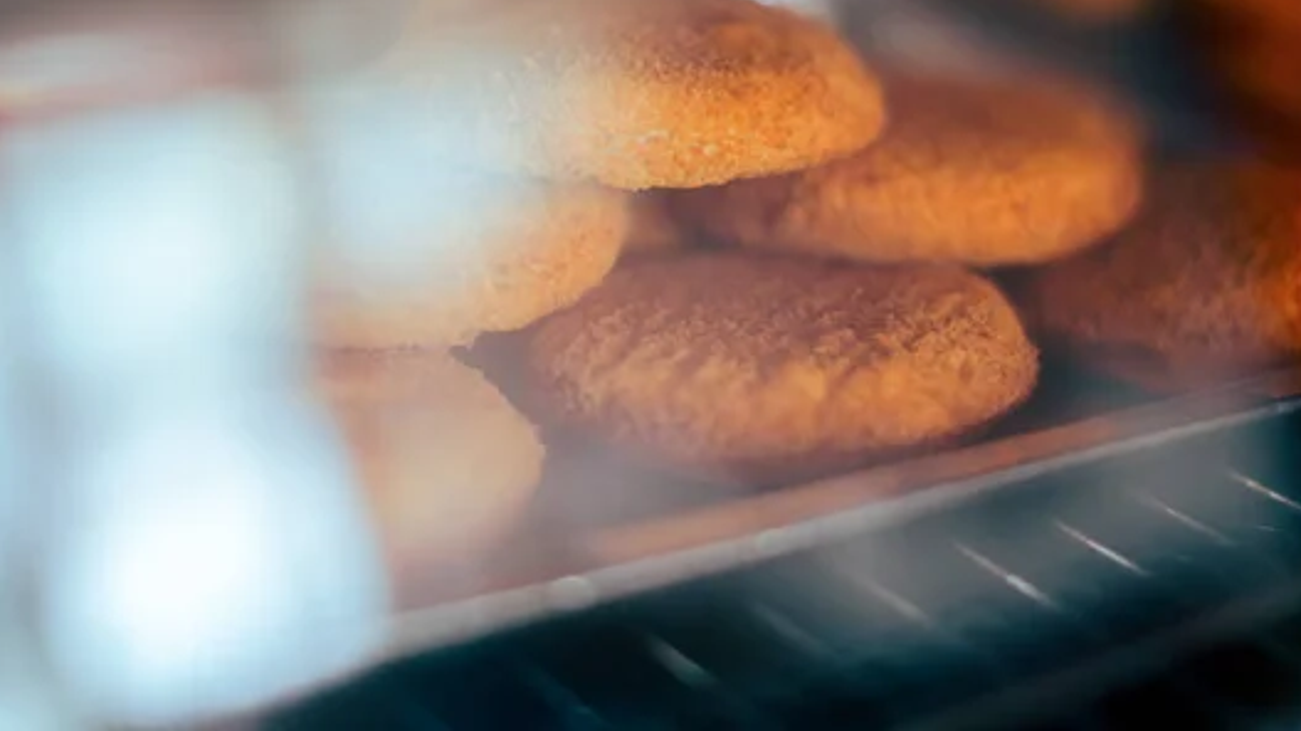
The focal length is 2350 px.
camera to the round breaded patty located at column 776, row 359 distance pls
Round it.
Around 40 centimeters.
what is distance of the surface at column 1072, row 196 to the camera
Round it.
That's 46 centimeters.
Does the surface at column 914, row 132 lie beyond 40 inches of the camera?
no
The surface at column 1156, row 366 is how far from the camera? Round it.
About 43 centimeters from the camera.
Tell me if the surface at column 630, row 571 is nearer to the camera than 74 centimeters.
yes
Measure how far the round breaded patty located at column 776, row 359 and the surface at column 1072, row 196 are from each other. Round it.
They're about 9 centimeters apart.
